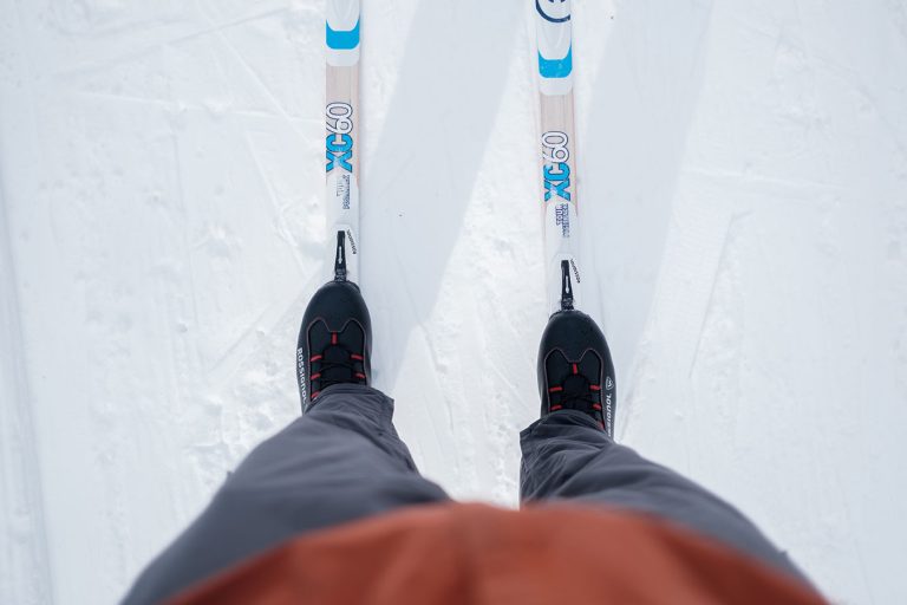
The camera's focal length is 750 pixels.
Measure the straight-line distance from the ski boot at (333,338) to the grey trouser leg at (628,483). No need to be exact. approximately 45cm
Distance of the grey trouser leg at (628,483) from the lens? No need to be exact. approximately 68cm
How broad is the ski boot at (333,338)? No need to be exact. approximately 10cm
